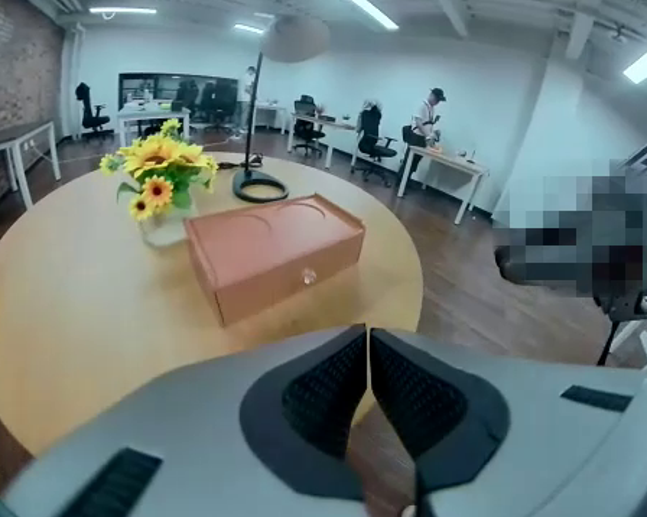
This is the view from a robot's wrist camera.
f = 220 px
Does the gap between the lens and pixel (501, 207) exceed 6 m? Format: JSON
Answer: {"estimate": false}
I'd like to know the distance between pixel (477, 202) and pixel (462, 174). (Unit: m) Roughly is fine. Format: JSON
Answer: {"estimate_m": 0.6}
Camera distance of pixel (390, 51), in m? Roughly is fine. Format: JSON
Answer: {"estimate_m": 3.1}
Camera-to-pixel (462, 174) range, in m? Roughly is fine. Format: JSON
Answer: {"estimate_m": 2.9}
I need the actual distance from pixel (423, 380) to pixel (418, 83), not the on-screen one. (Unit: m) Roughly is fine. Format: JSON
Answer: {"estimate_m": 4.7}
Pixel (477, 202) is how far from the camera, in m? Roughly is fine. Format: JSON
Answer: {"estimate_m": 2.9}
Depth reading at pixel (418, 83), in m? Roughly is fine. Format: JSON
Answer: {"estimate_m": 3.0}
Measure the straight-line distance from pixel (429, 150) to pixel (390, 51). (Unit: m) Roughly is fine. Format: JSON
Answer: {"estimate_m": 2.7}
